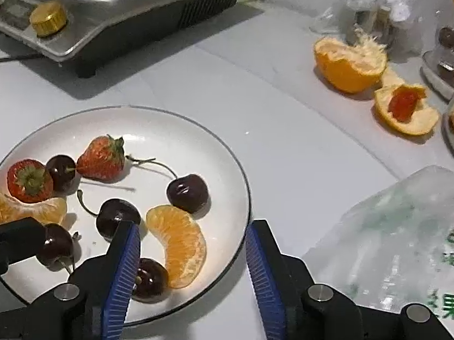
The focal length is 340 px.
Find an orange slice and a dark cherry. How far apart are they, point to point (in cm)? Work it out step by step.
Orange slice: at (174, 228), depth ≈ 20.3 cm
Dark cherry: at (189, 193), depth ≈ 21.9 cm
Offset across the image ≈ 2.1 cm
Depth offset = 21.9 - 20.3 = 1.6 cm
Straight-line distance = √(offset across the image² + depth offset²) = √(2.1² + 1.6²) = 2.6 cm
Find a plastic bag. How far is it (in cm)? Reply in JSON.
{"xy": [452, 247], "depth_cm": 19.4}
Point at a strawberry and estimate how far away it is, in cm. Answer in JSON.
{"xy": [29, 181], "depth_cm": 20.0}
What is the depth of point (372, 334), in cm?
6.3
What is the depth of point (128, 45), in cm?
40.5
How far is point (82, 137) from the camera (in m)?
0.270
